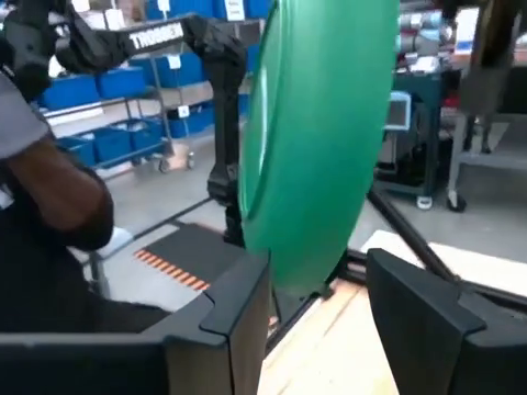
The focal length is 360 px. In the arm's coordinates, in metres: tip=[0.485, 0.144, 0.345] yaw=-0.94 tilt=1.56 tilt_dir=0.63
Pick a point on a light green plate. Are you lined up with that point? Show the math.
Light green plate: pixel (323, 78)
Spot straight below the gripper: below the picture
Error right in the picture ≈ 0.003 m
Error up in the picture ≈ 0.007 m
Picture right, in the arm's axes = (cos(yaw), sin(yaw)) = (cos(-0.94), sin(-0.94)) = (0.590, -0.808)
Picture up, in the arm's axes = (-sin(yaw), cos(yaw)) = (0.808, 0.590)
Move = error right × picture right + error up × picture up = 0.003 × (0.590, -0.808) + 0.007 × (0.808, 0.590) = (0.007, 0.002) m
Goal = tip + move = (0.485, 0.144) + (0.007, 0.002) = (0.492, 0.146) m
Distance to move = √(0.007² + 0.002²) = 0.007 m
Lined up (within 0.02 m)? 0.007 < 0.02, so yes
